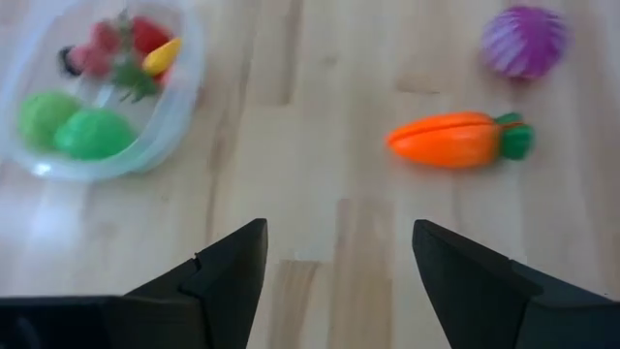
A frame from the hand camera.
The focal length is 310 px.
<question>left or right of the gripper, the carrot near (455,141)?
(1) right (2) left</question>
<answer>(1)</answer>
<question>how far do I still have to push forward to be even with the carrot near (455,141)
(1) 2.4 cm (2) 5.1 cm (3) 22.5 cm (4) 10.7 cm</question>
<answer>(4)</answer>
